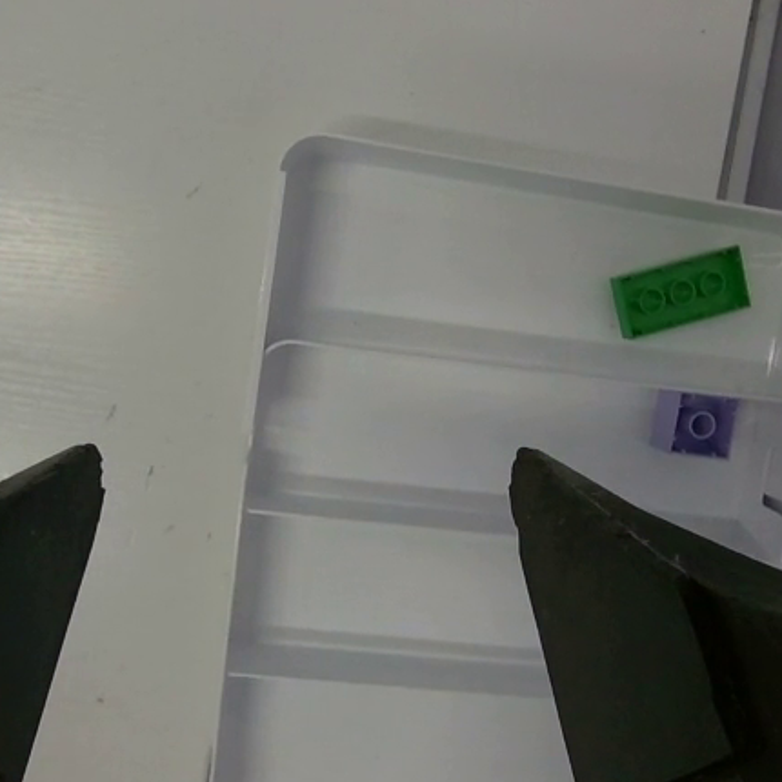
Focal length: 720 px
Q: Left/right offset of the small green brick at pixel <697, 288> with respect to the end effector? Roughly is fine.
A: right: 19 centimetres
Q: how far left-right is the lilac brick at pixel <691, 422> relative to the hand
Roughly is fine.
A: right: 18 centimetres
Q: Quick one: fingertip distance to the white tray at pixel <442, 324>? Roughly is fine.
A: 22 centimetres
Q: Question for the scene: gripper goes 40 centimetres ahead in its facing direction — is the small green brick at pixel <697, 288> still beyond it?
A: no
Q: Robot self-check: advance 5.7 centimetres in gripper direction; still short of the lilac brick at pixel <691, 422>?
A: yes
